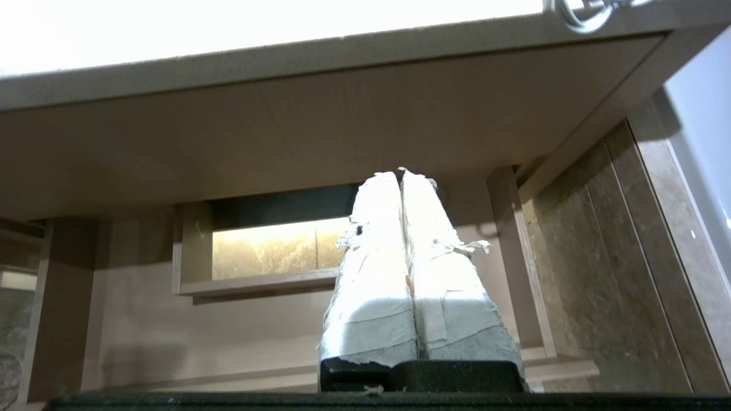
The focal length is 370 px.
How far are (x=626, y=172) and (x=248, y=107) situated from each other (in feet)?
1.751

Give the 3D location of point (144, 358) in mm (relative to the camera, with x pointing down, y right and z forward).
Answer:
(321, -466, 766)

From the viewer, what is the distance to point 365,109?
16.10 inches

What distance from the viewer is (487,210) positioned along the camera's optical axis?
815mm

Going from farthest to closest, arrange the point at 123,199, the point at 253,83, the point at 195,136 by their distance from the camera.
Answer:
the point at 123,199 → the point at 195,136 → the point at 253,83

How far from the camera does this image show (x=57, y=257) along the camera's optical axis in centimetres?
73.2

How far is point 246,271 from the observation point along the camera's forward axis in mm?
858

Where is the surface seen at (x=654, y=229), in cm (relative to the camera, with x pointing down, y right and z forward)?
(3.2, 39.6, 49.7)

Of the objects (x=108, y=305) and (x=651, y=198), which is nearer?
(x=651, y=198)

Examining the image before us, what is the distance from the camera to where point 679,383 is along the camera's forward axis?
0.487m

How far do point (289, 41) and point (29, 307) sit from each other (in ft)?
3.130

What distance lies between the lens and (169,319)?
786 millimetres

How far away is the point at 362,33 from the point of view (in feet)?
0.929

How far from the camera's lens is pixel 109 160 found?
18.33 inches

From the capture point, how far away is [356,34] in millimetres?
282

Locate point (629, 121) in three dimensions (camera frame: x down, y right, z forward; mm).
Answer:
(-121, 377, 519)

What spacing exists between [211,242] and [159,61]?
627mm

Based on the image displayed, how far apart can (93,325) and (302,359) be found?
1.528ft

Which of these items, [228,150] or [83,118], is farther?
[228,150]

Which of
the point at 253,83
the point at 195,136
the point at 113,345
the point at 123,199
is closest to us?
the point at 253,83

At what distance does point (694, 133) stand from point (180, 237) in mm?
862

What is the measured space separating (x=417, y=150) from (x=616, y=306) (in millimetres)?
424

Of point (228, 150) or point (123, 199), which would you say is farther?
point (123, 199)
